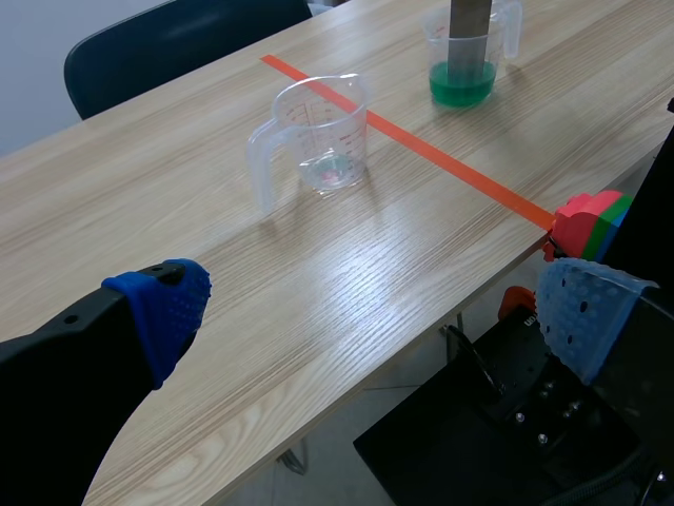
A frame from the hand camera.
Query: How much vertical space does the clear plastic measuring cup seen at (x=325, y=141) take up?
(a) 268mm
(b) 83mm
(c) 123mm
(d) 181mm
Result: b
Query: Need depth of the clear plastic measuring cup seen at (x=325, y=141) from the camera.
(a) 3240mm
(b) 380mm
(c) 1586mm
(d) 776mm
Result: b
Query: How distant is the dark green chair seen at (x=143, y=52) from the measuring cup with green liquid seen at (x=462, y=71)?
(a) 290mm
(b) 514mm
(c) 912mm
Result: b
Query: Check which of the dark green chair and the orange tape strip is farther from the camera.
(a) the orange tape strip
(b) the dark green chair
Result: b
